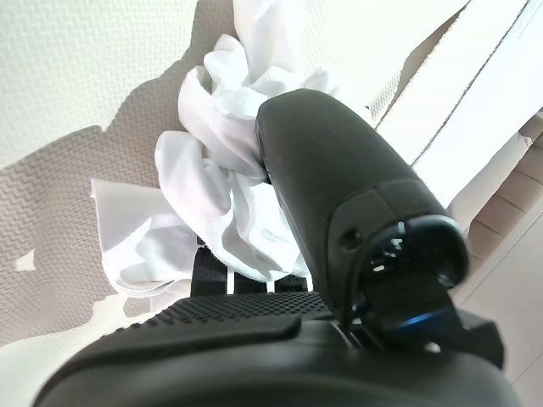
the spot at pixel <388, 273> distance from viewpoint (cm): 6
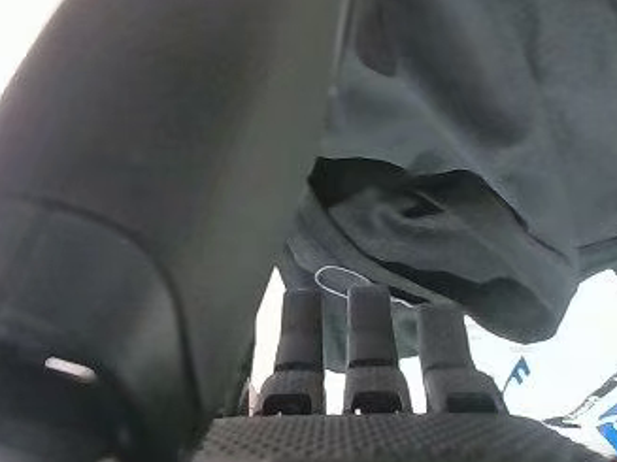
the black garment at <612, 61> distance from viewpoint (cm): 25
